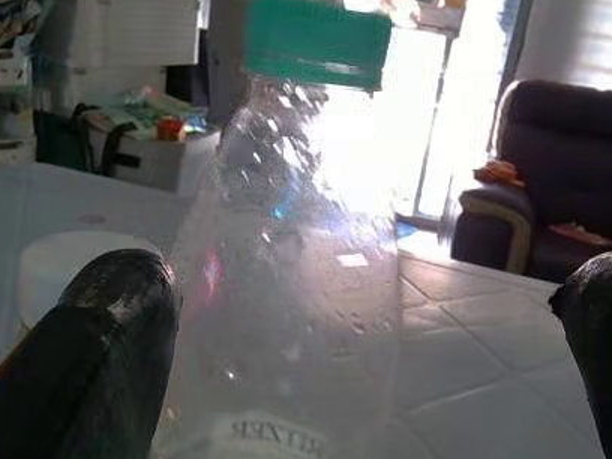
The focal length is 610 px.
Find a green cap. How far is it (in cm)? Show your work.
Location: (306, 41)
Opposite edges: (248, 29), (386, 54)
Span in pixels = √((386 − 248)² + (54 − 29)²) = 140 px
True span ≈ 3.0 cm
Distance from the camera = focal length × true span / span in pixels = 610 × 3.0 / 140 = 13.1 cm
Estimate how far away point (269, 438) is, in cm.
13.2
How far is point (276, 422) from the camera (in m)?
0.131
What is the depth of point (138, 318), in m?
0.080
